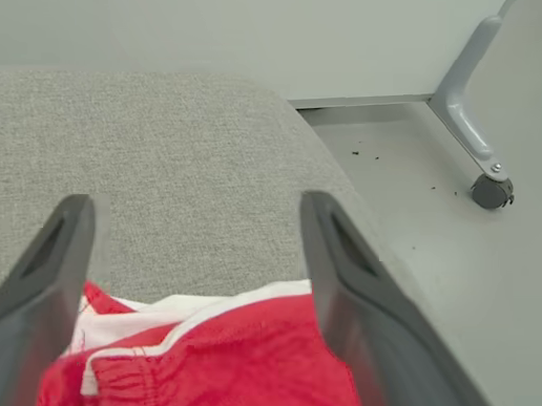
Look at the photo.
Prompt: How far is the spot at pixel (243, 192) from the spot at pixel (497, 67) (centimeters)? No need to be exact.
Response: 112 cm

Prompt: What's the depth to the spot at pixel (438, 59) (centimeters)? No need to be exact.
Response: 84 cm

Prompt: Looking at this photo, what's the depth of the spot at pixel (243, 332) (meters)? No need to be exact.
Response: 0.18 m

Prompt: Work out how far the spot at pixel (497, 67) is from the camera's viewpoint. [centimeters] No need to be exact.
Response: 122 cm

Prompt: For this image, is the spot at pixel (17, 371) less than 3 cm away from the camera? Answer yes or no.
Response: No

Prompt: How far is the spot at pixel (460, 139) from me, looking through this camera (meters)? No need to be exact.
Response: 0.90 m

